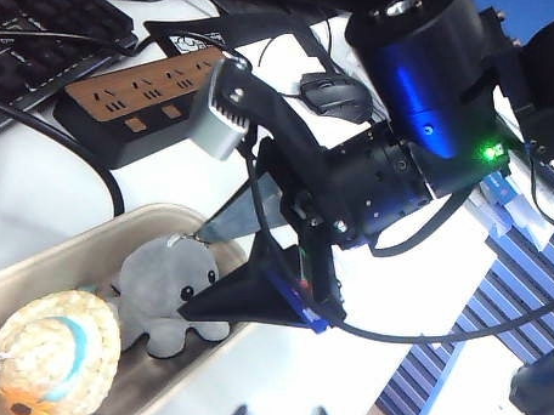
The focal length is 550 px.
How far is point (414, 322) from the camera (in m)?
0.524
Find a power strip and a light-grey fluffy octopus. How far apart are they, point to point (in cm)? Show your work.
Power strip: pixel (145, 108), depth ≈ 46.9 cm
Light-grey fluffy octopus: pixel (169, 288), depth ≈ 33.6 cm
Gap across the image ≈ 14.3 cm
Depth gap = 46.9 - 33.6 = 13.3 cm
Total distance = sqrt(gap across the image^2 + depth gap^2) = sqrt(14.3^2 + 13.3^2) = 19.5 cm
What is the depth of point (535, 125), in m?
0.276
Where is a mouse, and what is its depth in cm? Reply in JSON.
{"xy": [332, 89], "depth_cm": 67.7}
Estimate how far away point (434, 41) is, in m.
0.251
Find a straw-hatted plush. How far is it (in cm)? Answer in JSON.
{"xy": [52, 357], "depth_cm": 27.1}
